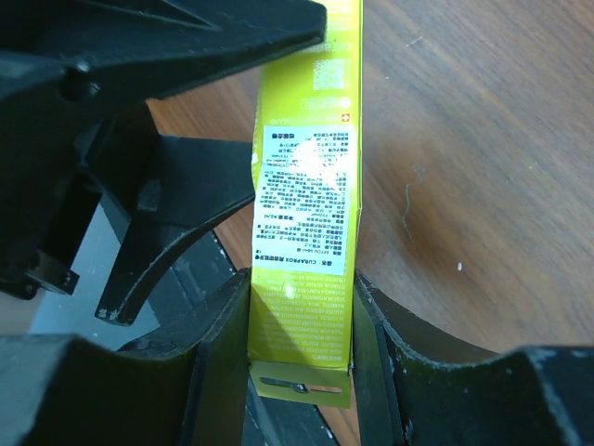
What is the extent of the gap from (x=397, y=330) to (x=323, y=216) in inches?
2.14

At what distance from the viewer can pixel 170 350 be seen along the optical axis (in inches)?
2.56

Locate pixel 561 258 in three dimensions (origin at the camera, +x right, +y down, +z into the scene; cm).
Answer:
(16.1, 1.9, 22.5)

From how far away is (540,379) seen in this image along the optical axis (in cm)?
3.1

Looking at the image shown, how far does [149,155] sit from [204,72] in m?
0.095

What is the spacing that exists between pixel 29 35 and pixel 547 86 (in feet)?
0.857

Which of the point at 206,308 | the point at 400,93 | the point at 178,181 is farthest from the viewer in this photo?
the point at 400,93

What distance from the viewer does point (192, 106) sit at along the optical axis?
1.161ft

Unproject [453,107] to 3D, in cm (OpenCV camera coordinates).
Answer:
(10.2, -8.3, 25.0)

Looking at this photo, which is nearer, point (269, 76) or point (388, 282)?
point (269, 76)

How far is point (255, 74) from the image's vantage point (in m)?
0.320

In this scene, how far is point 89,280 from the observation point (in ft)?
1.428

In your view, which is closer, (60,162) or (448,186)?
(60,162)

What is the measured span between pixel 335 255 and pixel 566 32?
0.219 meters

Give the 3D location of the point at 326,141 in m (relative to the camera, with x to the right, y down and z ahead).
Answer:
(0.008, -0.031, 0.130)

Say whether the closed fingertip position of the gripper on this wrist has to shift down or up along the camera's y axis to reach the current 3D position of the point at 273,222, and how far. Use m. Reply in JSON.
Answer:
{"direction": "up", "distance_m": 0.020}

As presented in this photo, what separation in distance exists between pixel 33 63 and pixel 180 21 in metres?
0.042

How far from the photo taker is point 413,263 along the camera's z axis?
266 mm

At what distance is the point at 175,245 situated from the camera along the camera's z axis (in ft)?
0.553

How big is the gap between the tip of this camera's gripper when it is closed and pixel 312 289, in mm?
28

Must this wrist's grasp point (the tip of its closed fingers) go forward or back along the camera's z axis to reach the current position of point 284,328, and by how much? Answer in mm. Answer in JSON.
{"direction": "back", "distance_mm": 28}

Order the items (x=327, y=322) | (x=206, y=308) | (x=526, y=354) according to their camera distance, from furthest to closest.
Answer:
(x=327, y=322)
(x=206, y=308)
(x=526, y=354)

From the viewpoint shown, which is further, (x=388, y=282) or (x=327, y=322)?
(x=388, y=282)

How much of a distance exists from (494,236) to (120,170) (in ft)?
0.740

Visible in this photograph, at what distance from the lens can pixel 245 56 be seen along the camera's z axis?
0.109 metres

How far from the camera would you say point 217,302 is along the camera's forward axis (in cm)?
10.2

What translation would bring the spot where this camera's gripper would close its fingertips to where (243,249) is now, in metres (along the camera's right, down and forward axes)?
(-0.054, 0.001, 0.184)
